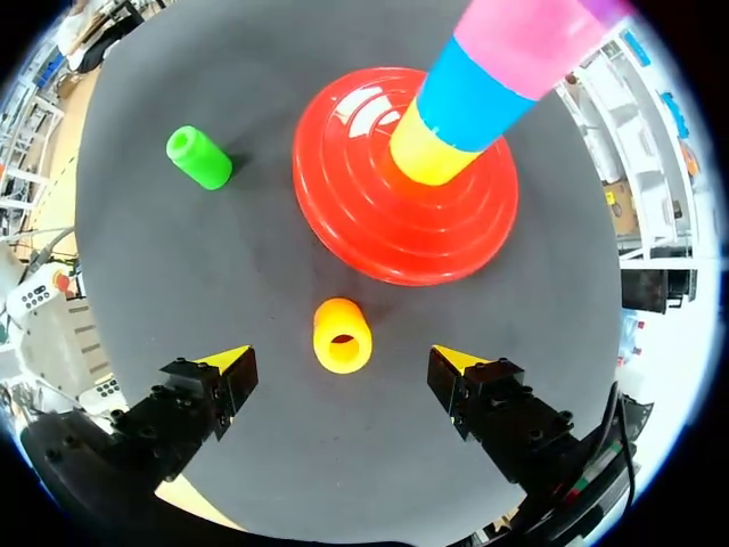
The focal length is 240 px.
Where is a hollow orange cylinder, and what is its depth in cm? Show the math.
Pixel: (347, 333)
Edges: (313, 335), (370, 335)
Apparent span = 370 - 313 = 57 px
True span ≈ 2.5 cm
Depth = focal length · true span / apparent span = 240 · 2.5 / 57 = 10.5 cm
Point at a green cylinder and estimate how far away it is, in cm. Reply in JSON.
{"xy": [194, 153], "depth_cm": 10.4}
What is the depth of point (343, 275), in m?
0.154
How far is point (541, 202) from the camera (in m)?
0.166
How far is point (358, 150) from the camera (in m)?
0.131
